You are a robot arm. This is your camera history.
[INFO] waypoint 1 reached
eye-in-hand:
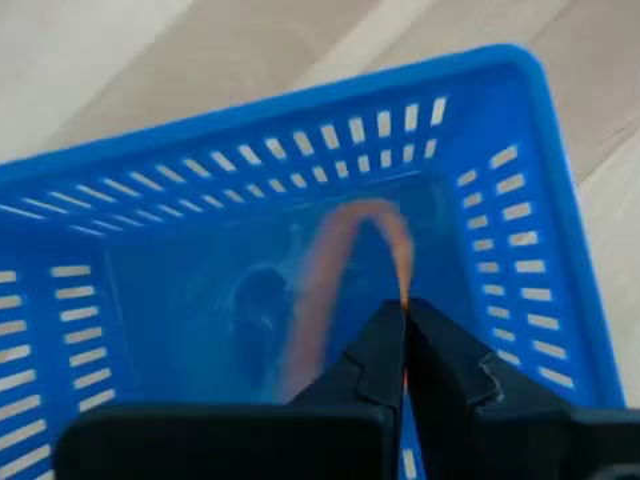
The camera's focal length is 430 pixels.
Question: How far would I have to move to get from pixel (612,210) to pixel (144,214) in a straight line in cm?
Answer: That's roughly 15 centimetres.

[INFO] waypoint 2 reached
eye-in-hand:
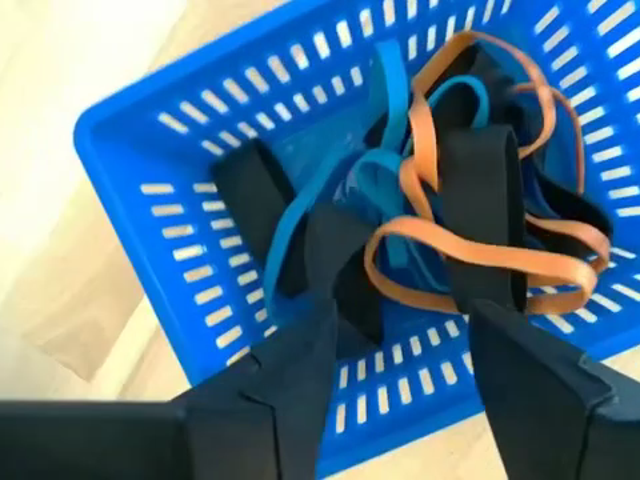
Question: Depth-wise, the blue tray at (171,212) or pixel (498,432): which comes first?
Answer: It looks like pixel (498,432) is nearer.

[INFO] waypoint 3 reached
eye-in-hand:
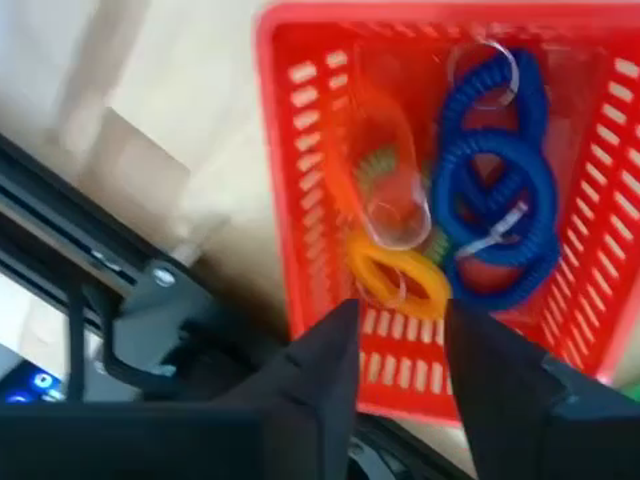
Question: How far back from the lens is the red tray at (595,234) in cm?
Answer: Around 14 centimetres.

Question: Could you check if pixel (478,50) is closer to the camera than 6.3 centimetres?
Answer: no

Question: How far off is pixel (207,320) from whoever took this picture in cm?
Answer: Roughly 23 centimetres from the viewpoint.

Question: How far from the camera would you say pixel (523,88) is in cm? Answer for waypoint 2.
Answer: Depth: 13 centimetres.

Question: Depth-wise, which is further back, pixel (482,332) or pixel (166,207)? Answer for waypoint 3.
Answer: Looks like pixel (166,207).

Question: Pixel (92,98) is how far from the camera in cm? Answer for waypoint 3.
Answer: 21 centimetres or so.

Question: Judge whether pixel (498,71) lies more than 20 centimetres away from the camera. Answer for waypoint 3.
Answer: no

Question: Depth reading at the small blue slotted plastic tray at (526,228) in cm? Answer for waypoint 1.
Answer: The depth is 10 centimetres.

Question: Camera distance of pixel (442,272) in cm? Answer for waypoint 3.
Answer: That's 18 centimetres.

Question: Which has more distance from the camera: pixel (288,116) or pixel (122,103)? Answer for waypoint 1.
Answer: Pixel (122,103) lies farther out.

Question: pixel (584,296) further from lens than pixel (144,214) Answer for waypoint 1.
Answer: no

